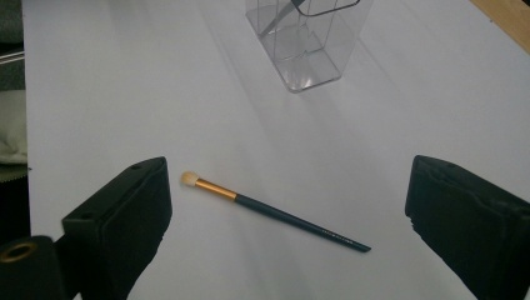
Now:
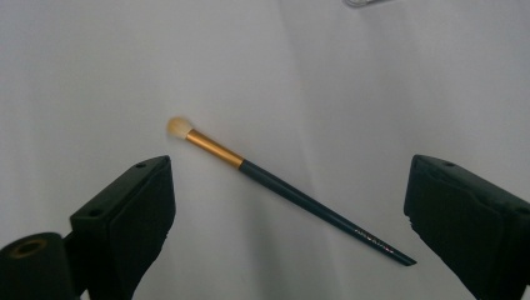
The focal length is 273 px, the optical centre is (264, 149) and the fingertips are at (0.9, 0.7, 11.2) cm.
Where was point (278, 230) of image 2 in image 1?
[269, 243]
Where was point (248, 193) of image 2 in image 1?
[242, 218]
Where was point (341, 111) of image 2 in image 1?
[301, 155]
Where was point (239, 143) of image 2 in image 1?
[233, 185]
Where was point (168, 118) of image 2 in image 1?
[181, 172]
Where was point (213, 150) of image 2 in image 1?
[215, 190]
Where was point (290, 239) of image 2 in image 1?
[279, 248]
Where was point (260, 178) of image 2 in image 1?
[251, 205]
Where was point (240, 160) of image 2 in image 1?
[234, 194]
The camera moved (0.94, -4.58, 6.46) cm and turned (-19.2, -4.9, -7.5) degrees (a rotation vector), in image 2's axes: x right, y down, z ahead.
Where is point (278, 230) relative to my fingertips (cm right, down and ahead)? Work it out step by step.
Match in image 1: (269, 243)
Lens distortion: small
Corrected for the turn = (269, 243) rotated by (19.2, 4.9, 7.5) degrees = (286, 150)
Shift in y = 150 − 230 = -80 px
Pixels from centre = 150 − 149 = 1 px
Depth = (focal length × move down − pixels from centre × move ahead) ÷ shift = (273 × (-4.58) − 1 × 6.46) ÷ (-80) = (-1250.34 − 6.46) ÷ (-80) = -1256.8 ÷ (-80) = 15.7 cm
Right of the camera = (x − centre x) × depth ÷ focal length = (278 − 264) × 15.7 ÷ 273 = 0.8 cm
Down from the camera = (y − centre y) × depth ÷ focal length = (230 − 149) × 15.7 ÷ 273 = 4.7 cm
Offset = (right, down, depth) − fingertips = (0.8, 4.7, 15.7) − (0.9, 0.7, 11.2) = (-0.1, 4.0, 4.5) cm
Between the fingers? no
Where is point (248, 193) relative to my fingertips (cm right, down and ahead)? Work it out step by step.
Match in image 1: (242, 218)
Lens distortion: small
Corrected for the turn = (242, 218) rotated by (19.2, 4.9, 7.5) degrees = (263, 123)
Shift in y = 123 − 193 = -70 px
Pixels from centre = 123 − 149 = -26 px
Depth = (focal length × move down − pixels from centre × move ahead) ÷ shift = (273 × (-4.58) − (-26) × 6.46) ÷ (-70) = (-1250.34 − (-167.96)) ÷ (-70) = -1082.38 ÷ (-70) = 15.5 cm
Right of the camera = (x − centre x) × depth ÷ focal length = (248 − 264) × 15.5 ÷ 273 = -0.9 cm
Down from the camera = (y − centre y) × depth ÷ focal length = (193 − 149) × 15.5 ÷ 273 = 2.5 cm
Offset = (right, down, depth) − fingertips = (-0.9, 2.5, 15.5) − (0.9, 0.7, 11.2) = (-1.8, 1.8, 4.3) cm
Between the fingers? no
